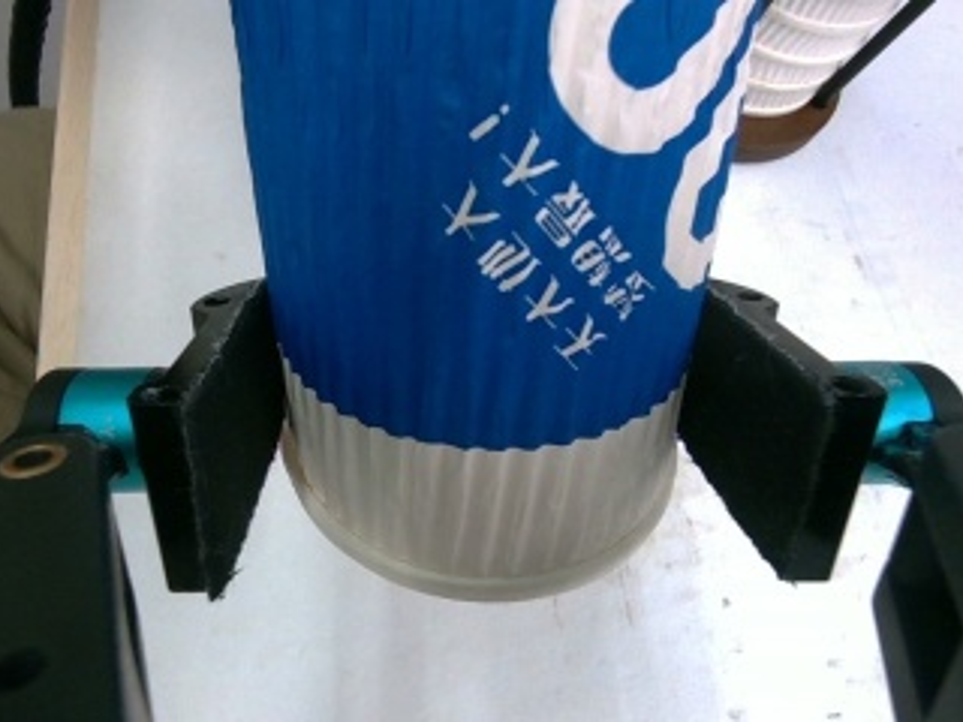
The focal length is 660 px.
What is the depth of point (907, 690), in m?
0.068
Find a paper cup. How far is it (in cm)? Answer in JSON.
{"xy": [489, 139], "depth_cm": 6.6}
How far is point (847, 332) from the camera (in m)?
0.253
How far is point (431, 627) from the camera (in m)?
0.195
